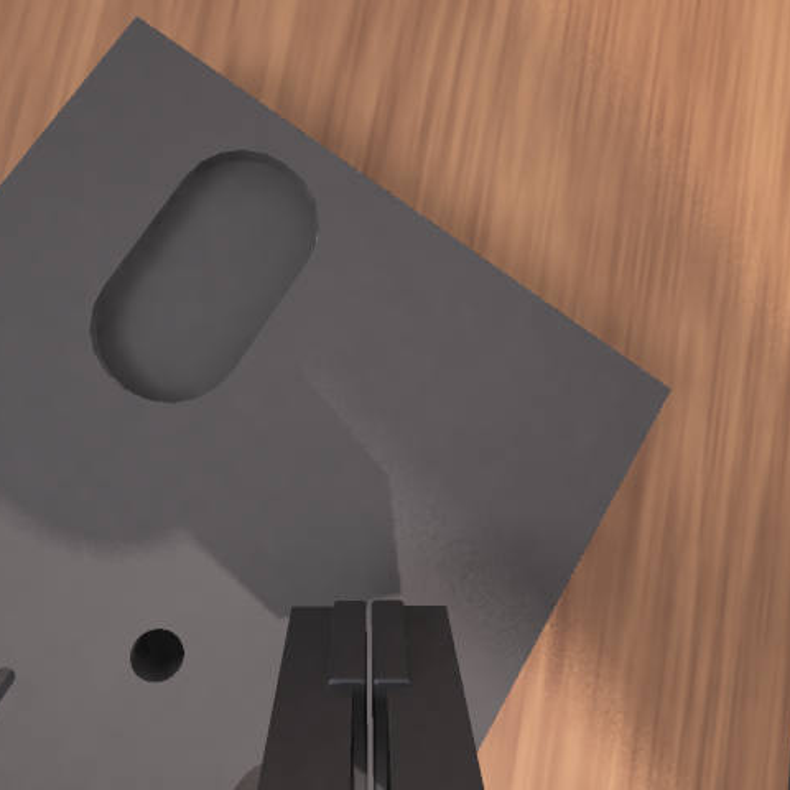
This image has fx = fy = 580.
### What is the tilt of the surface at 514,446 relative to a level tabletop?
0°

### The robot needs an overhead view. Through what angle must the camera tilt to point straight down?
14°

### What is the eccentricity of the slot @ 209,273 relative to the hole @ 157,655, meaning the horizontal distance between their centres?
0.096 m

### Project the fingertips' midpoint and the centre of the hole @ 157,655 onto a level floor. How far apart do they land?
0.048 m

